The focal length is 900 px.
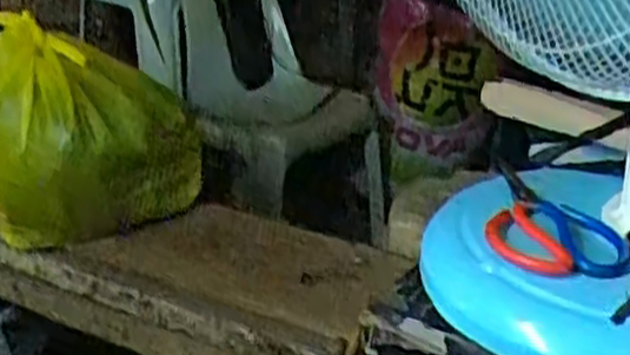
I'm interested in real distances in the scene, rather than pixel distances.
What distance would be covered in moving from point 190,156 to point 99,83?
0.565 ft

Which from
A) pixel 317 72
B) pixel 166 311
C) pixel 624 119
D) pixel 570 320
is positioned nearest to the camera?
pixel 570 320

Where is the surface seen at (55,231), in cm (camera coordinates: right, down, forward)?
(-34.3, 7.2, 119.9)

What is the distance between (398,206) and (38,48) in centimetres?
58.5

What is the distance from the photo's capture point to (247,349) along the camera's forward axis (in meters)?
1.03

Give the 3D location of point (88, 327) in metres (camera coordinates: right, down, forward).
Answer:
(-0.295, 0.195, 1.186)

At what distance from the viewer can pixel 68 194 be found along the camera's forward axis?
46.08 inches

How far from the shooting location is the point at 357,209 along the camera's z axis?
6.906 ft

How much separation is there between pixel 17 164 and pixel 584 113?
704mm

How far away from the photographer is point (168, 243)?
1.19 m

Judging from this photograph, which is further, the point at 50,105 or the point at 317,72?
the point at 317,72

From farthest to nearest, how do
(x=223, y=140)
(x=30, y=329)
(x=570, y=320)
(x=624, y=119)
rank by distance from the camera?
1. (x=223, y=140)
2. (x=30, y=329)
3. (x=624, y=119)
4. (x=570, y=320)

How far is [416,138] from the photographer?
2.26 meters

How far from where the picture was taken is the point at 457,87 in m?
2.17

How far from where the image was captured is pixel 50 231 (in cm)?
120.0

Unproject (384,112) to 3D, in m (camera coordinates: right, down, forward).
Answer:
(0.173, -0.161, 2.230)

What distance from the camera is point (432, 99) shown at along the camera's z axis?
2.20 meters

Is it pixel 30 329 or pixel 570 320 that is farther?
pixel 30 329

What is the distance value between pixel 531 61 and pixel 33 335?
3.205 feet

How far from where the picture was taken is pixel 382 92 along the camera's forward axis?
2241 mm

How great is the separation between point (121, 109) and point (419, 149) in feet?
3.84

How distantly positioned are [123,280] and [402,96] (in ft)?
4.01

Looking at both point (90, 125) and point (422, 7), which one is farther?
point (422, 7)
